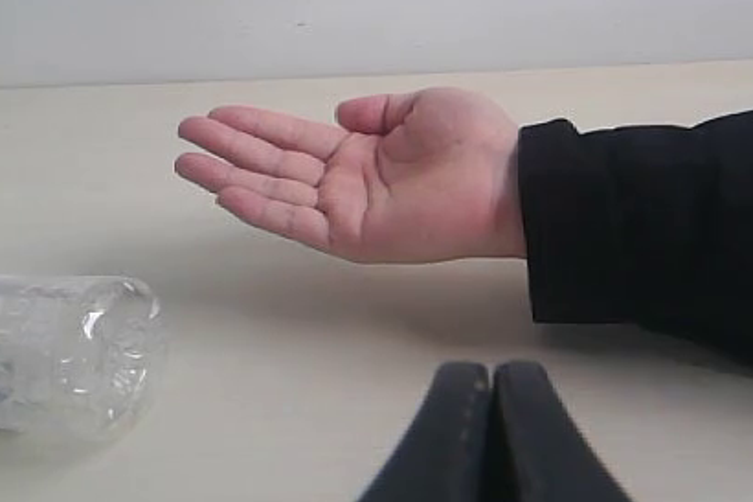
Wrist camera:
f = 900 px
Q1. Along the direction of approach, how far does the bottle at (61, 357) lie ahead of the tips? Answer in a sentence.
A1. Along where the gripper points, the separation between its tips and the bottle at (61, 357) is 20.1 cm.

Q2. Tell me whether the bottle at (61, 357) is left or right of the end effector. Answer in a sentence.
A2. To line up with the bottle at (61, 357), the gripper must shift left.

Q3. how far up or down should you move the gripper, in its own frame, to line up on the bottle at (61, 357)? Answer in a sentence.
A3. In the gripper's frame, the vertical correction needed to align with the bottle at (61, 357) is 11.2 cm down.

